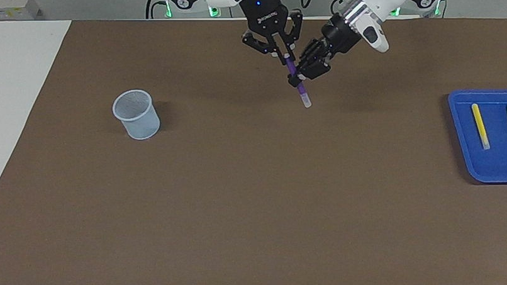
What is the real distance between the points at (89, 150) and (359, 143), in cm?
68.1
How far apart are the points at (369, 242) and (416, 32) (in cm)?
67.1
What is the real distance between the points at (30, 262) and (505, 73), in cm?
127.5
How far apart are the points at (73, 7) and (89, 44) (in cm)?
97.8
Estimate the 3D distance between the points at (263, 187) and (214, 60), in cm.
42.6
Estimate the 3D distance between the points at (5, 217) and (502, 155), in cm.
117.8
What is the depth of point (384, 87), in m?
1.099
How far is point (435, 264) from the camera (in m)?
0.823
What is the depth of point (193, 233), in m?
0.855
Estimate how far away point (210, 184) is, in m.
0.921
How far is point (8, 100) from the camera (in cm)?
104.4
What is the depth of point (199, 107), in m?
1.044
